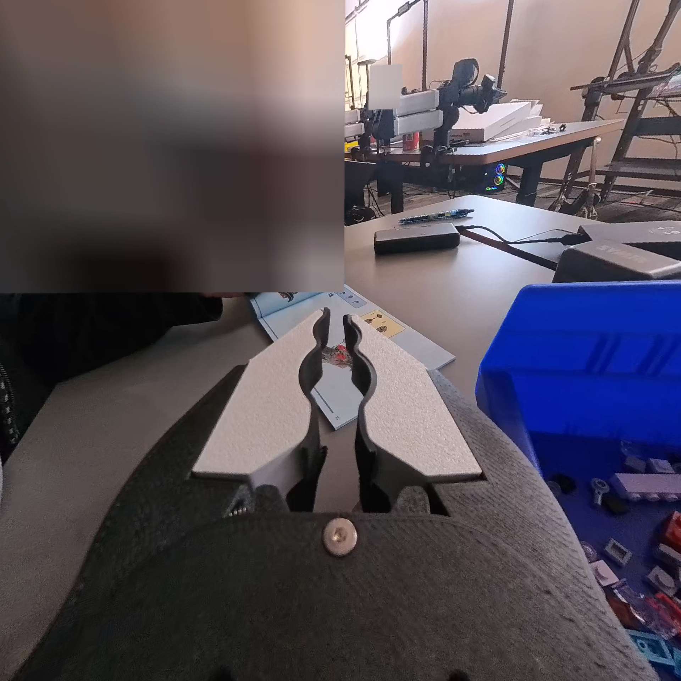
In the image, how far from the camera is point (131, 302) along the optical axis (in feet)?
1.01

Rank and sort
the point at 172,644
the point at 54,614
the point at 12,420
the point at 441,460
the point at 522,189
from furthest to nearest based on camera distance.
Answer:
the point at 522,189 > the point at 12,420 > the point at 54,614 > the point at 441,460 > the point at 172,644

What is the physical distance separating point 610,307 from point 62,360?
0.46 m

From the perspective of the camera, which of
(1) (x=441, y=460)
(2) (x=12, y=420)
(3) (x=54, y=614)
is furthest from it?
(2) (x=12, y=420)

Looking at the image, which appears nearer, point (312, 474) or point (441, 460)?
point (441, 460)

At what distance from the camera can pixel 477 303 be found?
31.5cm

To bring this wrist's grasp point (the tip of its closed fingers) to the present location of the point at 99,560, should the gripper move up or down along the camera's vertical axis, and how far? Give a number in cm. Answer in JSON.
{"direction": "down", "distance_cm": 5.3}

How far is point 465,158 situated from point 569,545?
126.9 centimetres

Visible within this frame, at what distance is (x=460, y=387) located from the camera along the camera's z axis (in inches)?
8.96

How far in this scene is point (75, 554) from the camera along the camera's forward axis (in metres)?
0.17

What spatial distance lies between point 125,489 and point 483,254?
458 mm

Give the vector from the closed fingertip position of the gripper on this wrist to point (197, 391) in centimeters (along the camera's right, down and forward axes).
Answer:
(-13.2, 6.3, 11.5)

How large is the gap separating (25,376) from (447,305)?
441 mm

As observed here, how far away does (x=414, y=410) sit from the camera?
3.19 inches

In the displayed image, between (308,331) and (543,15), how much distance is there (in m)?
5.02

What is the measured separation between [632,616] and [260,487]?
165 mm

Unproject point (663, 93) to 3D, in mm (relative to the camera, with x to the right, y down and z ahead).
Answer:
(1915, -1466, 1693)

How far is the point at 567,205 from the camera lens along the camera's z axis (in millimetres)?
1404

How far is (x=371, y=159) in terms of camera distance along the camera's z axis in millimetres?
1576

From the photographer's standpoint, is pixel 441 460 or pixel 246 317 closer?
pixel 441 460

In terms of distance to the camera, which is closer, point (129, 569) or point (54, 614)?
point (129, 569)

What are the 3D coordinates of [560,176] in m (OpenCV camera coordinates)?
(2.724, -2.031, 3.537)

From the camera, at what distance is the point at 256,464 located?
0.07 meters

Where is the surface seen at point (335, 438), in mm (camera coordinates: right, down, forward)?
(-4, 71, 207)

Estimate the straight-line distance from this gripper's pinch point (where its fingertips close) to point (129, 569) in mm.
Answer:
122

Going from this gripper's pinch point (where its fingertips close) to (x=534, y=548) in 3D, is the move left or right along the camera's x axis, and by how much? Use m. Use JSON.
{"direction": "right", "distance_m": 0.038}

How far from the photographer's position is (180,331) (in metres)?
0.36
